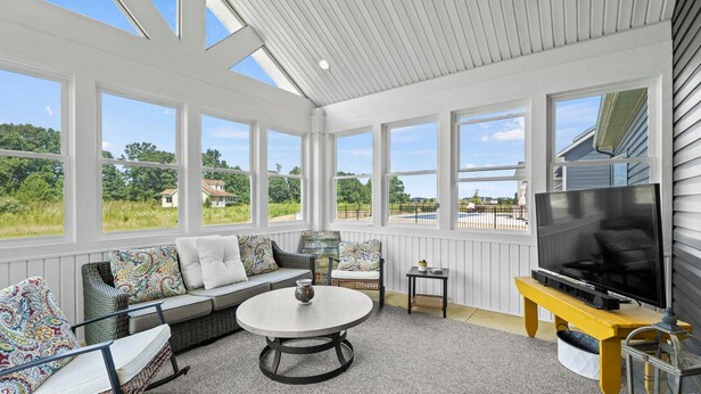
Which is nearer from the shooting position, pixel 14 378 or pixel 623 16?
pixel 14 378

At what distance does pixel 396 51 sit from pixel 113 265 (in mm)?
3869

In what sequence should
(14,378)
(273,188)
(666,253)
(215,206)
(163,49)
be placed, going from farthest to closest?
1. (273,188)
2. (215,206)
3. (163,49)
4. (666,253)
5. (14,378)

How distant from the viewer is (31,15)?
266 cm

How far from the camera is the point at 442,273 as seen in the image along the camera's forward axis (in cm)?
377

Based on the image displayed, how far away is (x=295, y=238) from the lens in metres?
5.09

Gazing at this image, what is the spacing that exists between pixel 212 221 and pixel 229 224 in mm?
257

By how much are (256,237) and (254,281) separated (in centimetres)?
76

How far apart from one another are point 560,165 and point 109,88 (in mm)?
4804

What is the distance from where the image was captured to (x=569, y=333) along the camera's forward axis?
268 centimetres

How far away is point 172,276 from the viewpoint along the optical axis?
3072 mm

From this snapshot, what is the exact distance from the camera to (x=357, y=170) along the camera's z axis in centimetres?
521

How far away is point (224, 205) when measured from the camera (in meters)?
4.25

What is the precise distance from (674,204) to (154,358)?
429 centimetres

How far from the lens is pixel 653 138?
3.02m

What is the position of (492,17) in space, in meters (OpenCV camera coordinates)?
(1.48, -1.86, 3.29)

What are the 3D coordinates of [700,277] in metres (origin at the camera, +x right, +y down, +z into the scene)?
(2.27, 0.52, 2.03)

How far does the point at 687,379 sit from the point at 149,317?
3229mm

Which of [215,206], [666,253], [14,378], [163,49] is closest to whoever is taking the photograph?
[14,378]

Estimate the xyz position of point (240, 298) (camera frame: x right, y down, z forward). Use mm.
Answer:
(-1088, 1012, 3126)

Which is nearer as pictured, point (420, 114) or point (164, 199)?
point (164, 199)

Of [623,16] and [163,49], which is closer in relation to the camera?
[623,16]

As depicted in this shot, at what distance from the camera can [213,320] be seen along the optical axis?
2.97 metres
